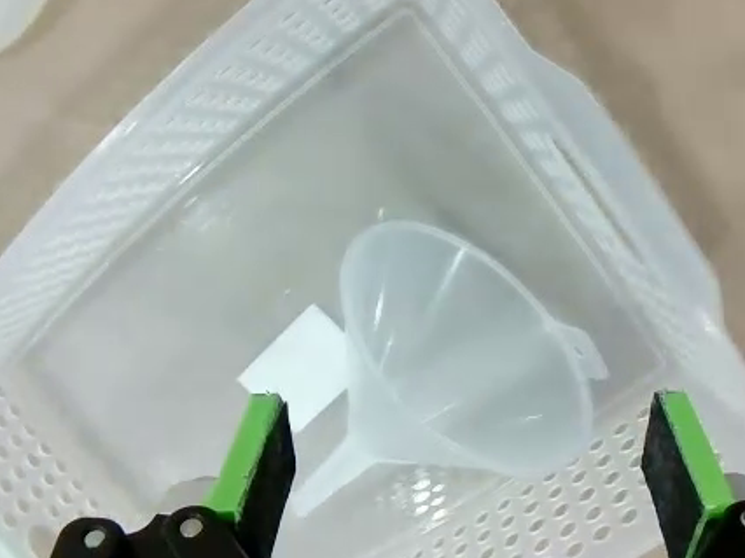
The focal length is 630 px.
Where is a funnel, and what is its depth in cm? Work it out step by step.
Position in the image: (464, 362)
Endpoints: (349, 366), (592, 416)
Size in the image = √((592 - 349)² + (416 - 366)²) = 248 px
Actual size ≈ 10.7 cm
Depth = focal length · actual size / size in the image = 630 · 10.7 / 248 = 27.2 cm
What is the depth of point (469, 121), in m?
0.244
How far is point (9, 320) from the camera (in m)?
0.216
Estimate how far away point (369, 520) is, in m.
0.280
